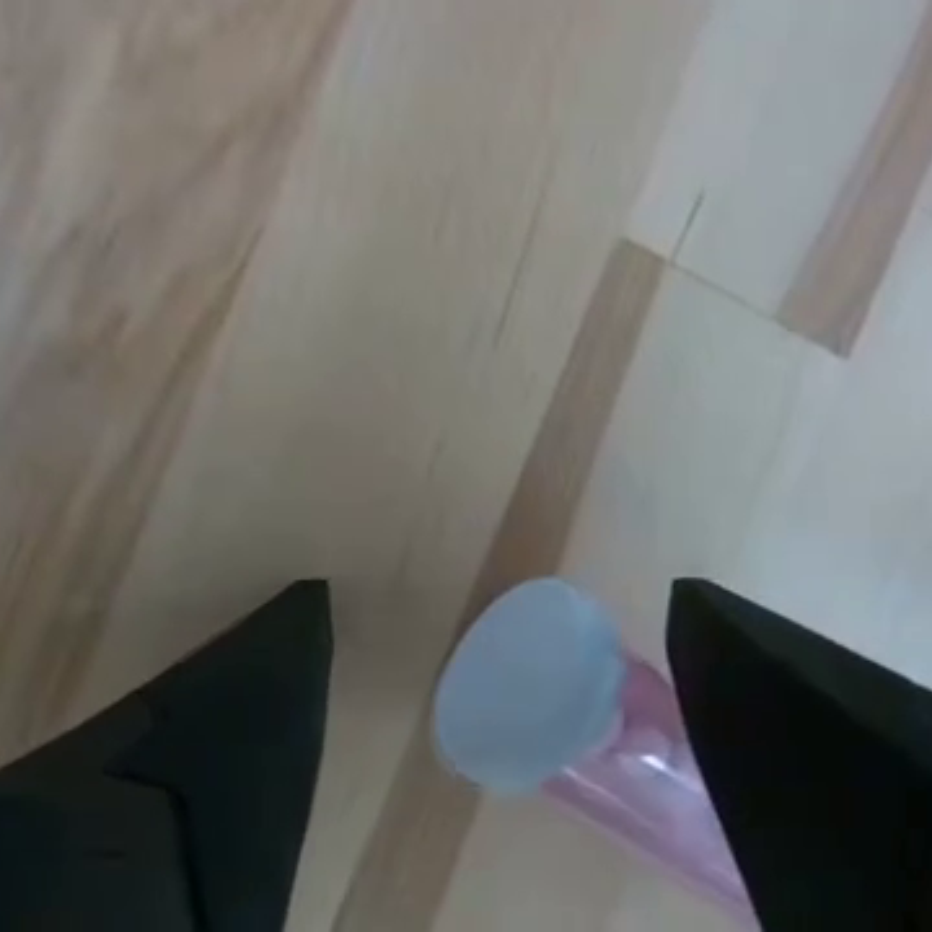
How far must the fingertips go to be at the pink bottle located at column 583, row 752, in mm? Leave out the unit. 26
